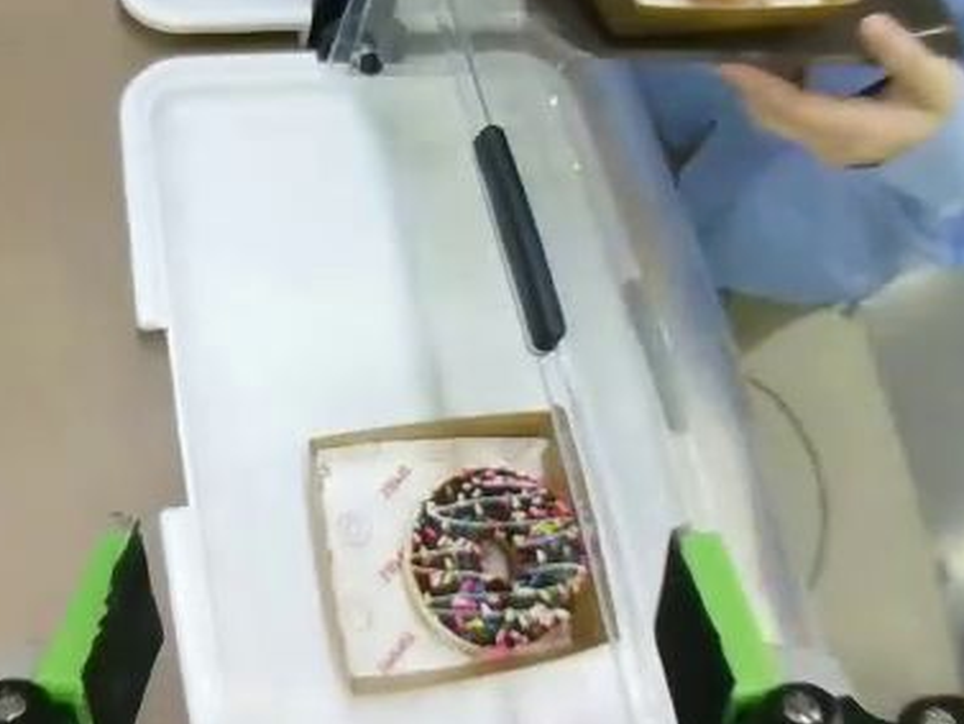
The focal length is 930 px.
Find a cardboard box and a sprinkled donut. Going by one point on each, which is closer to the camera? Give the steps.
Cardboard box: at (640, 6), depth ≈ 32.8 cm
Sprinkled donut: at (487, 518), depth ≈ 45.2 cm
Depths: 32.8 < 45.2
Closer: cardboard box
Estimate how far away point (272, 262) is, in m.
0.532
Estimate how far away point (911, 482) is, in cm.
161.3
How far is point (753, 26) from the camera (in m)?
0.345
